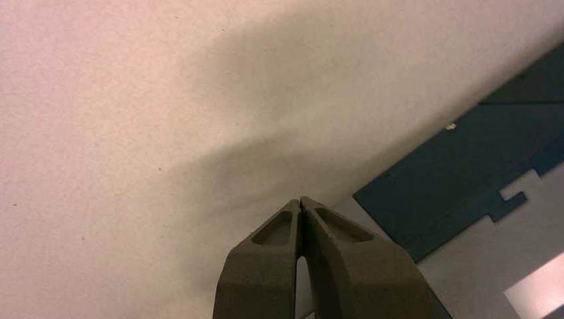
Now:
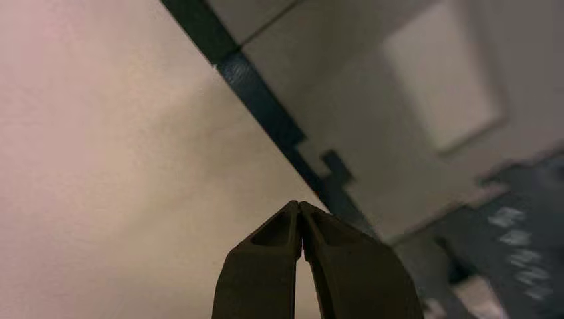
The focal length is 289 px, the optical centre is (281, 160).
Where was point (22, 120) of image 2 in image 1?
[163, 219]
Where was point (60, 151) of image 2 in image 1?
[182, 250]
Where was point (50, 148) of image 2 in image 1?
[174, 246]
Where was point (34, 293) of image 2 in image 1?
out of view
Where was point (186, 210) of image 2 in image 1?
out of view
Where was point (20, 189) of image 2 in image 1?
[131, 276]
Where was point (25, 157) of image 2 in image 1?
[149, 250]
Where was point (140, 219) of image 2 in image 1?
out of view
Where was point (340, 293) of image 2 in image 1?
on the gripper
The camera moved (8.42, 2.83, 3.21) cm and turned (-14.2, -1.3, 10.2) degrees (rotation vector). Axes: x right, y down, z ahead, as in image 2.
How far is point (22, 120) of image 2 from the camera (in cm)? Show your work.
Same point in image 1: (163, 219)
Lens distortion: small
With the camera's turn undone = (163, 219) rotated by (14.2, 1.3, -10.2) degrees = (179, 165)
Parallax in x = 179 − 22 = 157 px
Pixels from centre = 179 − 281 = -102 px
Depth = (focal length × move right − pixels from centre × move ahead) / parallax = (289 × 8.42 − (-102) × 3.21) / 157 = (2433.38 − (-327.42)) / 157 = 2760.8 / 157 = 17.6 cm
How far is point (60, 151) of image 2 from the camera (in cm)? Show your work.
Same point in image 1: (182, 250)
Lens distortion: small
With the camera's turn undone = (182, 250) rotated by (14.2, 1.3, -10.2) degrees = (204, 190)
Parallax in x = 204 − 60 = 144 px
Pixels from centre = 204 − 281 = -77 px
Depth = (focal length × move right − pixels from centre × move ahead) / parallax = (289 × 8.42 − (-77) × 3.21) / 144 = (2433.38 − (-247.17)) / 144 = 2680.55 / 144 = 18.6 cm
